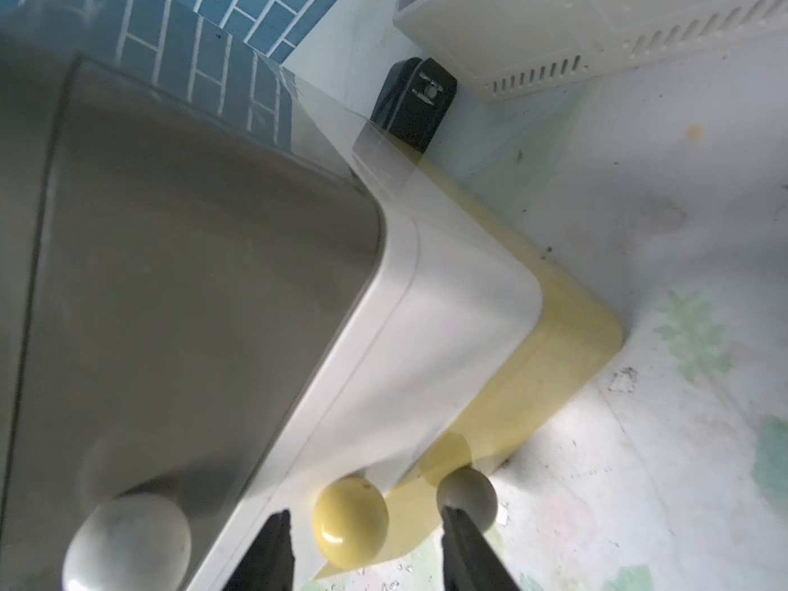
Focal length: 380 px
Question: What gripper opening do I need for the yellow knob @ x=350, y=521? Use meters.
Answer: about 0.026 m

